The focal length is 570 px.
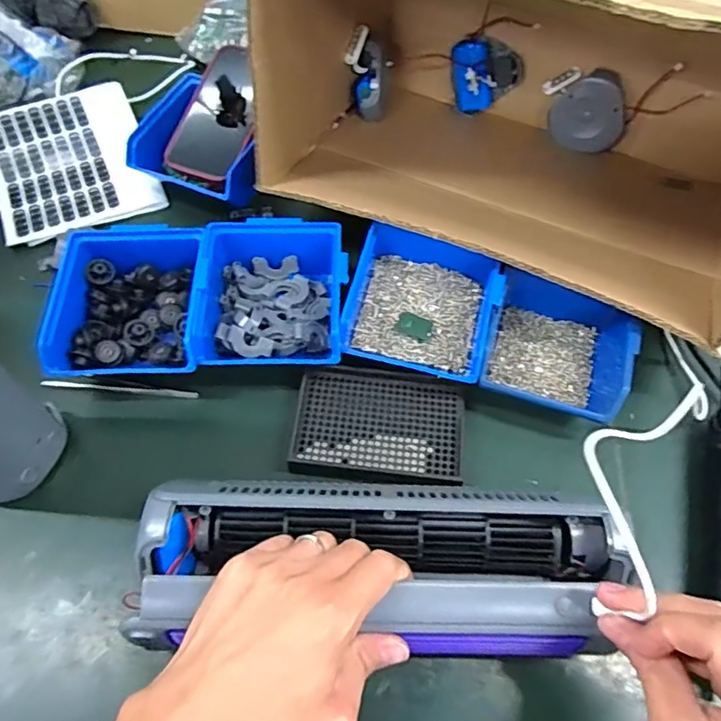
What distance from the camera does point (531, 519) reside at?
1.224 ft

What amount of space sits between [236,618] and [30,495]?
0.807 ft

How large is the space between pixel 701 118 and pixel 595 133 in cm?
10.0

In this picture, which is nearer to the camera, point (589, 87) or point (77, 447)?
point (77, 447)

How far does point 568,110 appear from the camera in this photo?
616 mm

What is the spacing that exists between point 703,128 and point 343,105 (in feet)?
1.23

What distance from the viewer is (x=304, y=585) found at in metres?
0.30

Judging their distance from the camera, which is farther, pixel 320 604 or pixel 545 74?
pixel 545 74

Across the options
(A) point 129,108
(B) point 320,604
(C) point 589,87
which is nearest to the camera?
(B) point 320,604

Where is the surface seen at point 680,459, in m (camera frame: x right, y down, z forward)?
(0.263, 0.082, 0.467)

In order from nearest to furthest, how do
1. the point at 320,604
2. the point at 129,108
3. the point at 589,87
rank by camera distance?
the point at 320,604 < the point at 589,87 < the point at 129,108

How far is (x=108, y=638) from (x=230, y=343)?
235mm

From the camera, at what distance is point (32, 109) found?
0.64 metres

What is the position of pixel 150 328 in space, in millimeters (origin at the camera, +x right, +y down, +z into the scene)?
(-183, -28, 494)

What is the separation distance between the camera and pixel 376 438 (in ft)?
1.50

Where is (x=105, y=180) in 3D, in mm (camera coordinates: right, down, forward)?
(-277, -195, 616)

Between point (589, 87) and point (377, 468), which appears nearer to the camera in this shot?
point (377, 468)

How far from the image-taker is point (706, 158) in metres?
0.59

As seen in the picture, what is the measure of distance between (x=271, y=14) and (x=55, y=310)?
286 millimetres

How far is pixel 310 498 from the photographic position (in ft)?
1.22

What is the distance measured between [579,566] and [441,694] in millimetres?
126

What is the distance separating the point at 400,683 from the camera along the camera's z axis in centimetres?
38.3

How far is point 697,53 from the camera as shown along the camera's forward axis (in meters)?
0.55
